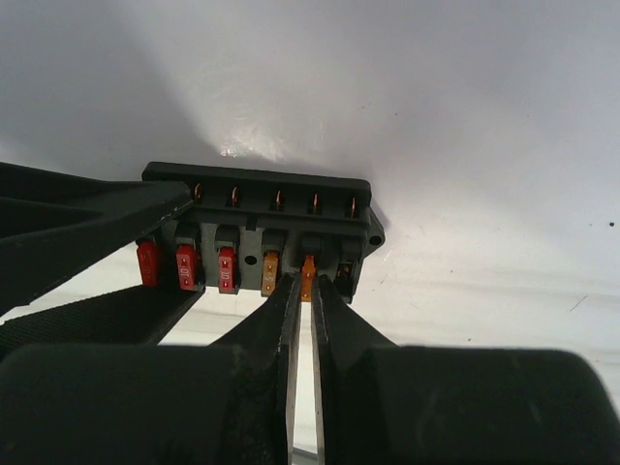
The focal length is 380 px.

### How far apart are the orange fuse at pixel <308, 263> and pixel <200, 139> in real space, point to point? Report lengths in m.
0.065

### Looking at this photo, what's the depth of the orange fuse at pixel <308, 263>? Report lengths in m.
0.146

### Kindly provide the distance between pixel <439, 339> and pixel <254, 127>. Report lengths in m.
0.161

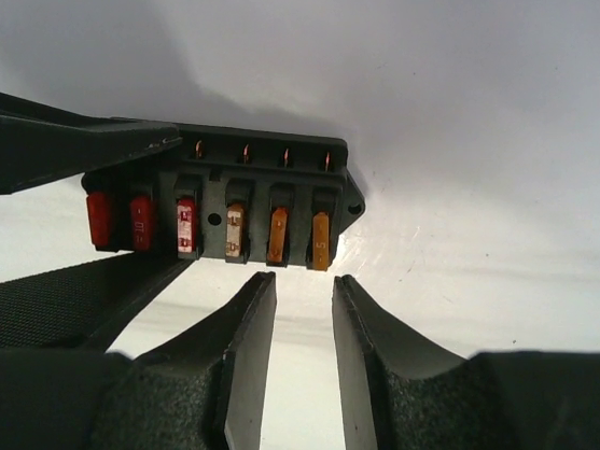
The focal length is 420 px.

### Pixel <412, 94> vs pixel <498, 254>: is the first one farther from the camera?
No

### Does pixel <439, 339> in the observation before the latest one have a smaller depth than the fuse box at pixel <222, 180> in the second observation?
No

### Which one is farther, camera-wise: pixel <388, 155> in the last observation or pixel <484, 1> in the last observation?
pixel <388, 155> in the last observation

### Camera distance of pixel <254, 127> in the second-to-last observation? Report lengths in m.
0.145

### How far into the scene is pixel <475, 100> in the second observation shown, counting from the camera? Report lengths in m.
0.151

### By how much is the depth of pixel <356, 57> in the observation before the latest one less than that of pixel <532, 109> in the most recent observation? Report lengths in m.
0.022

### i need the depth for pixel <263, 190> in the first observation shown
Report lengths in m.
0.151

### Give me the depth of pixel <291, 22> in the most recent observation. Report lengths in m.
0.146

